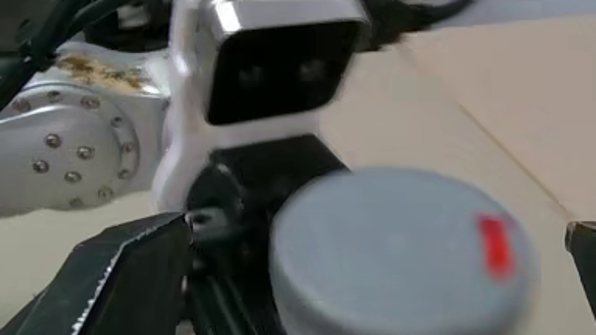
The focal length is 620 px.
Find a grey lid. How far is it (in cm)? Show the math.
Pixel: (385, 260)
Opposite edges: (271, 260), (532, 260)
Span in pixels = 532 - 271 = 261 px
True span ≈ 4.3 cm
Distance = focal length · true span / span in pixels = 620 · 4.3 / 261 = 10.2 cm
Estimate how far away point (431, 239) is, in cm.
10.4
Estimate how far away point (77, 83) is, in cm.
20.8
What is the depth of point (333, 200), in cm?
11.5
